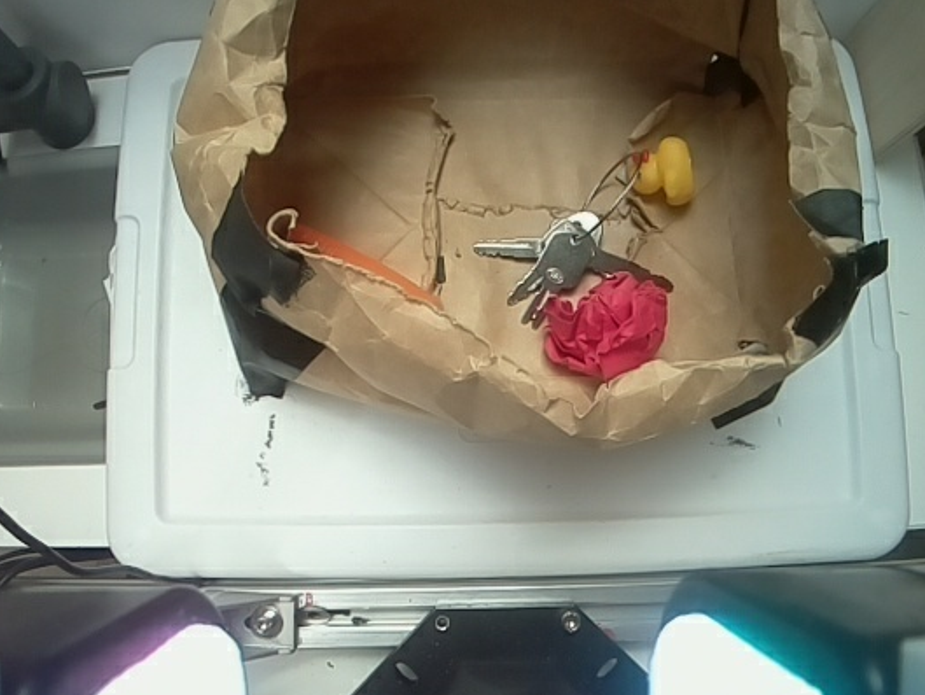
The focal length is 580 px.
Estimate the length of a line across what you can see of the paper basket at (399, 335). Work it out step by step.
Real size ≈ 22.4 cm
Edges: (191, 218), (861, 218)
Size in the image = 861 - 191 = 670 px
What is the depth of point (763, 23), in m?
0.21
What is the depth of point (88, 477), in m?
0.30
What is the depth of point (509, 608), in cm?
27.2
